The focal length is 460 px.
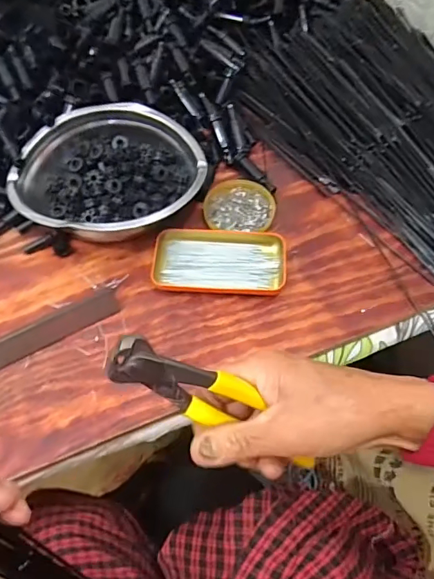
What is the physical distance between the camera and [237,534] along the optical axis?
1.757 ft

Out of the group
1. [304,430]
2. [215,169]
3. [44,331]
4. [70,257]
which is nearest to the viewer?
[304,430]

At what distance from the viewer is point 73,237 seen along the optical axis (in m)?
0.545

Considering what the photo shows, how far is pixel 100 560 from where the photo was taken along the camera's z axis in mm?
587

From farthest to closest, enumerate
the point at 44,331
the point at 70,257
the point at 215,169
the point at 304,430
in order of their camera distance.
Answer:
1. the point at 215,169
2. the point at 70,257
3. the point at 44,331
4. the point at 304,430

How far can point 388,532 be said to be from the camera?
2.040ft

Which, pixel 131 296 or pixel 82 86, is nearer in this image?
pixel 131 296

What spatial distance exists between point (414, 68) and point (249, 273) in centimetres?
37.6

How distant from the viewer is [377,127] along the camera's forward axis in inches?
22.92

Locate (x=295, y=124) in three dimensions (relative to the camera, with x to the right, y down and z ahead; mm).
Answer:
(106, -222, 614)

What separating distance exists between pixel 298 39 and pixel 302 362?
1.892ft

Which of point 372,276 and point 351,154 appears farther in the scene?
point 351,154

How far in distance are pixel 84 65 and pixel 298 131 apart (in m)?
0.301

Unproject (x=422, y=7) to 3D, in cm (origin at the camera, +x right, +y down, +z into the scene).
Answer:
(30.9, -42.5, 68.7)

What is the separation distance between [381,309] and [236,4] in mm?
536

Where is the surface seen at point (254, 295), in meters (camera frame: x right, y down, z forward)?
(0.041, 0.007, 0.501)

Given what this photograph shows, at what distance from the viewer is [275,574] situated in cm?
48.4

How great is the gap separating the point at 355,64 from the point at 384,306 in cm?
36.1

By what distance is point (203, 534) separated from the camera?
0.557 m

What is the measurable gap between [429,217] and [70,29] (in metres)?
0.533

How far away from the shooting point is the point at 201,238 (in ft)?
1.749

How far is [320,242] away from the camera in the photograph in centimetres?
53.3

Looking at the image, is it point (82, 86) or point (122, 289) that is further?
point (82, 86)
